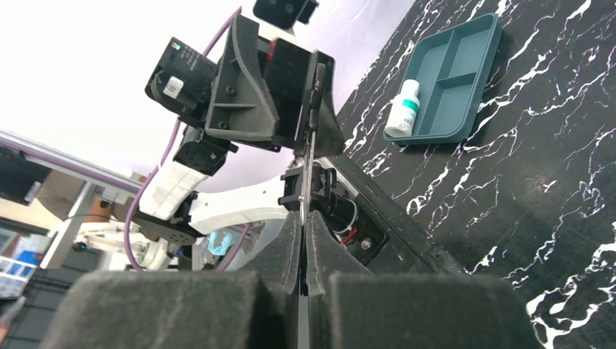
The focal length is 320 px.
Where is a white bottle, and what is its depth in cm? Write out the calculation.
Location: (404, 103)
Opposite edges: (392, 105), (416, 112)
Span in pixels = sqrt((416 - 392)^2 + (112 - 105)^2) = 25 px
Real span ≈ 4.1 cm
Depth = focal length * real span / span in pixels = 320 * 4.1 / 25 = 52.5 cm
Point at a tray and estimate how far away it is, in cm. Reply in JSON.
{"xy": [452, 57], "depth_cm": 53.8}
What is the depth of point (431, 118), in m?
0.518
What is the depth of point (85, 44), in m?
0.607
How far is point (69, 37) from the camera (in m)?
0.594
